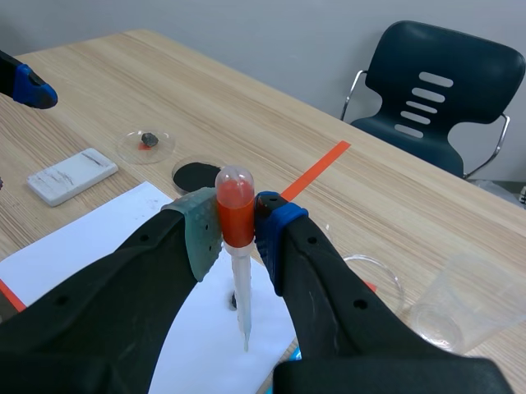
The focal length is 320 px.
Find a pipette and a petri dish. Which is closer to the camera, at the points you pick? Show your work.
Pipette: pixel (234, 182), depth ~ 11.0 cm
Petri dish: pixel (132, 151), depth ~ 51.8 cm
Comparison: 11.0 < 51.8
Closer to the camera: pipette
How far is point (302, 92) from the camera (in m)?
1.30
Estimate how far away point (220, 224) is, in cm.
12.0
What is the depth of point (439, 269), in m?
0.43
